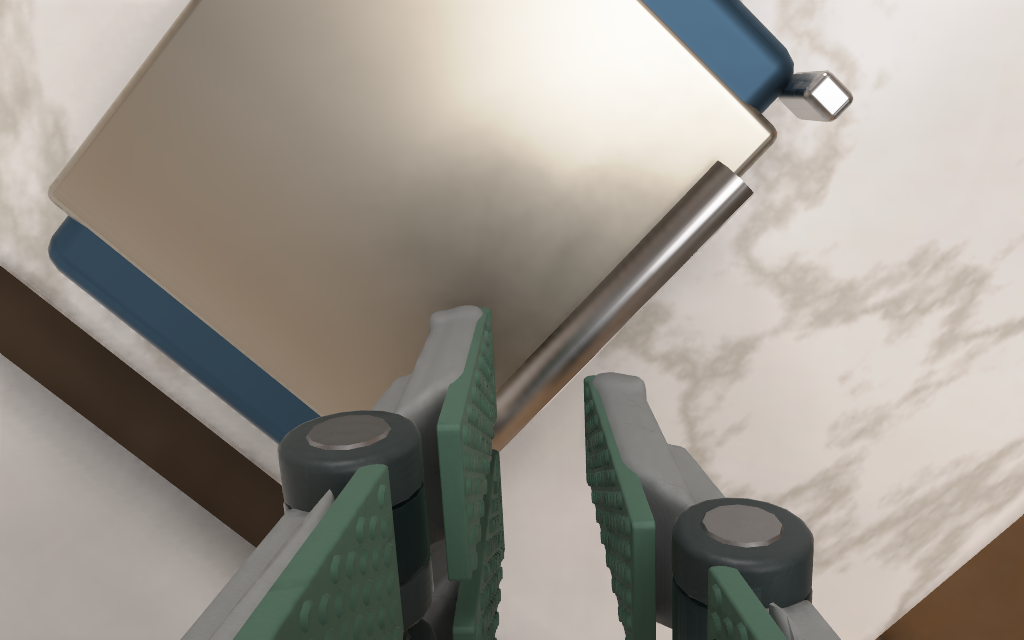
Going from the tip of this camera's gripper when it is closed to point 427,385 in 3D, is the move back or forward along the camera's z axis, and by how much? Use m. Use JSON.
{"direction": "back", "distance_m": 0.036}

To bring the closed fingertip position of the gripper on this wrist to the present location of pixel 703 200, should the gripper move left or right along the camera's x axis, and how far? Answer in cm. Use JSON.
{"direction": "right", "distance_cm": 3.8}

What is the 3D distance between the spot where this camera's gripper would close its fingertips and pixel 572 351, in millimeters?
39

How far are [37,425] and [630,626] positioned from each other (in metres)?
0.20

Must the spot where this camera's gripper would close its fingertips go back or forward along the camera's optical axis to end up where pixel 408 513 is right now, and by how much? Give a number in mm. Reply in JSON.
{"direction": "back", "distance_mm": 57}

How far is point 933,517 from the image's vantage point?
0.922ft

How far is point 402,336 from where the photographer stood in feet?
0.69

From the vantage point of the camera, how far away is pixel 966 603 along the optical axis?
116.5cm

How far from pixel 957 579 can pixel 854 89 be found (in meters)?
1.13

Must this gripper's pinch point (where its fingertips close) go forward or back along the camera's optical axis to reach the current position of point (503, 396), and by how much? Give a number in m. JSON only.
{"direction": "forward", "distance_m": 0.036}

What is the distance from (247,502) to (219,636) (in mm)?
314

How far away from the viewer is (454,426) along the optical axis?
0.12m

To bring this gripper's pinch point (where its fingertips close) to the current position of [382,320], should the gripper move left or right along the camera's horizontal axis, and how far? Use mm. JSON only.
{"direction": "left", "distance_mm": 39}

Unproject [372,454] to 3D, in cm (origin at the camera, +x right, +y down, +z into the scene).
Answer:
(-1.8, 1.8, 11.1)

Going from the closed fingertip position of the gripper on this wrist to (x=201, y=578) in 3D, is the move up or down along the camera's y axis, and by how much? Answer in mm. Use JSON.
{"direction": "down", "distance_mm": 47}

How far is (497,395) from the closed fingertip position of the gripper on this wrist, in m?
0.04

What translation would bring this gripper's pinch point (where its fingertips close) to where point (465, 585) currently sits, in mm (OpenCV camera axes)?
(-14, 13, -31)

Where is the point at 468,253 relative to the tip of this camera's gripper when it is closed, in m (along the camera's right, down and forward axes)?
(-0.017, -0.048, 0.032)

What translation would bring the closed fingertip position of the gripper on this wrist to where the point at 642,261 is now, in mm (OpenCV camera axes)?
(24, -45, 25)

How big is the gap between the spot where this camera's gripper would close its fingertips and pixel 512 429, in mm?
37
